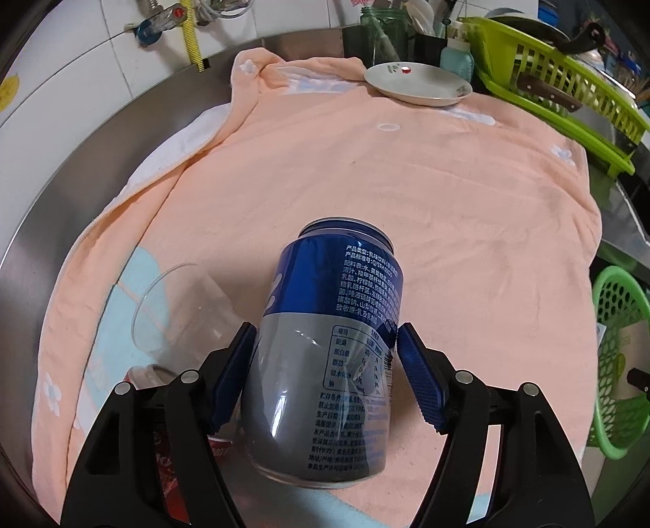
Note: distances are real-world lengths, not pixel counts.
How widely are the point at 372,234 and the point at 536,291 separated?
143 millimetres

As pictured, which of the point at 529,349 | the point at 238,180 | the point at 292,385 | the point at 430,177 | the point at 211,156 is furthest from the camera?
the point at 211,156

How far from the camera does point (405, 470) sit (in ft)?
0.315

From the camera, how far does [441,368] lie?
0.079 m

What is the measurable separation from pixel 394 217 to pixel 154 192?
24.7 centimetres

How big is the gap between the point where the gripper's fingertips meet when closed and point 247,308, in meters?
0.060

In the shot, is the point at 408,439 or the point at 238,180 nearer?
the point at 408,439

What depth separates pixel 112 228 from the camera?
190 millimetres

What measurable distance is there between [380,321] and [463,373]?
0.039 meters

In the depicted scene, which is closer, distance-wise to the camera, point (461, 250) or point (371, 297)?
point (371, 297)

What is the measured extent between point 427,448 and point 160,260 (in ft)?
0.809

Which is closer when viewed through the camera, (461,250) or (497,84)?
(461,250)

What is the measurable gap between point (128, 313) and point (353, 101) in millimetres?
374

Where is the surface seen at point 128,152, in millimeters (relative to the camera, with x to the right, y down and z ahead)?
(-241, -134, 211)

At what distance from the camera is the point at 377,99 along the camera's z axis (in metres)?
0.305

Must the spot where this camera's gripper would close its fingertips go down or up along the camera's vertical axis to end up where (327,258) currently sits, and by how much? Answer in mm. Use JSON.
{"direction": "up", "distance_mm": 37}

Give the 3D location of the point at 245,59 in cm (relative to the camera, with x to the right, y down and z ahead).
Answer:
(-13.9, -34.6, 30.6)

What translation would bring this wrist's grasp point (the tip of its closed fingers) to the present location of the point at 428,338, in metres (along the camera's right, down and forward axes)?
(0.061, 0.011, 0.006)

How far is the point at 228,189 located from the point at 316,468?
0.772 ft

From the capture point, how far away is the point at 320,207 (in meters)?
0.200

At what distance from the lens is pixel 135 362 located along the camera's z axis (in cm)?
14.0

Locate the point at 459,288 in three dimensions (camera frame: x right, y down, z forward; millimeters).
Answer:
(88, 18, 150)

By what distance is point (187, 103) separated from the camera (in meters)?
0.266

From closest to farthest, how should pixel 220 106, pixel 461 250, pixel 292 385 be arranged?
pixel 292 385, pixel 461 250, pixel 220 106

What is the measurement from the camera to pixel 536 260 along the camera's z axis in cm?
15.2

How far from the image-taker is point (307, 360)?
0.264 feet

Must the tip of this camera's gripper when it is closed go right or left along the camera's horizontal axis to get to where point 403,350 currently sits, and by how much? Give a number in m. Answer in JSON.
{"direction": "right", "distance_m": 0.034}
